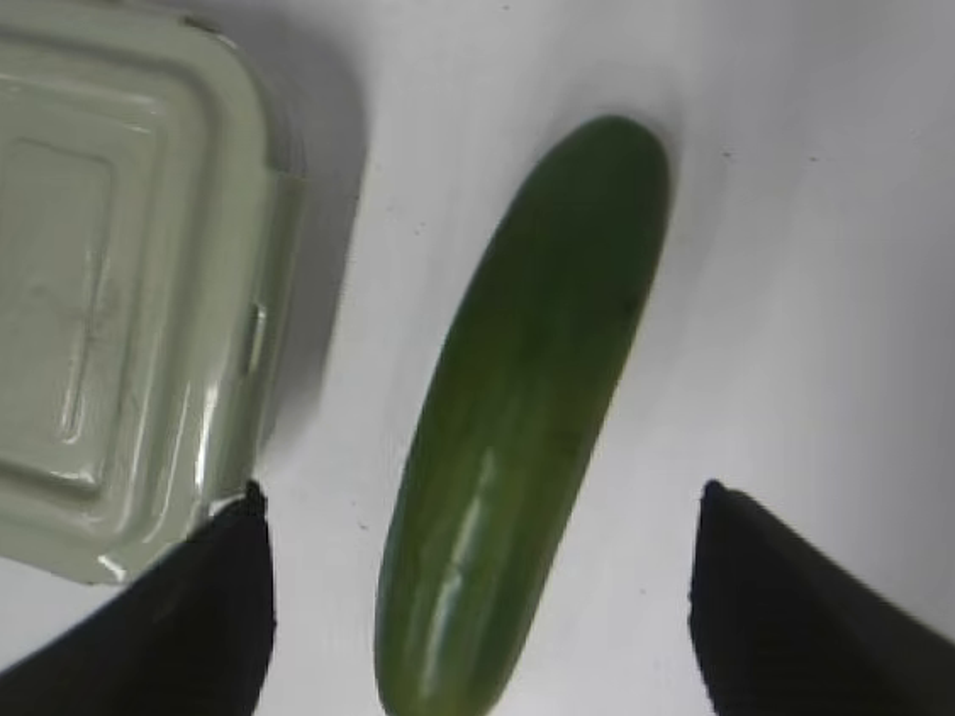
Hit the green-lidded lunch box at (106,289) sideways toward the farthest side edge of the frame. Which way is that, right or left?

right

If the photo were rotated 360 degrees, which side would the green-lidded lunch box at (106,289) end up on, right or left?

left

